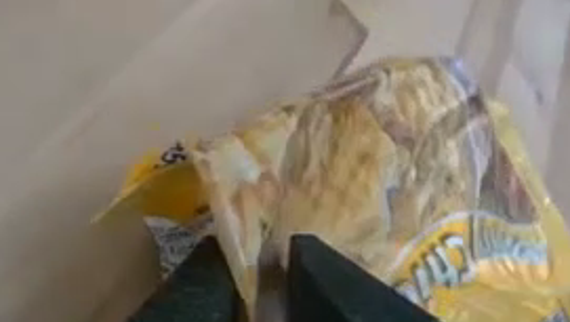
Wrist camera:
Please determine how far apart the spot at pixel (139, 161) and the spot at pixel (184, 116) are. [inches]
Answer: 0.7 inches
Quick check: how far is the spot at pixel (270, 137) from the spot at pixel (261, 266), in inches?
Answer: 1.1 inches
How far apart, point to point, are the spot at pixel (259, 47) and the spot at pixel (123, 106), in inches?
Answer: 2.0 inches
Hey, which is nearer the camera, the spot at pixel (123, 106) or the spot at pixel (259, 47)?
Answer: The spot at pixel (123, 106)
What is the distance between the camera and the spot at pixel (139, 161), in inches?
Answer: 5.3 inches
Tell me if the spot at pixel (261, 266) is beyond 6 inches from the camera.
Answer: Nope
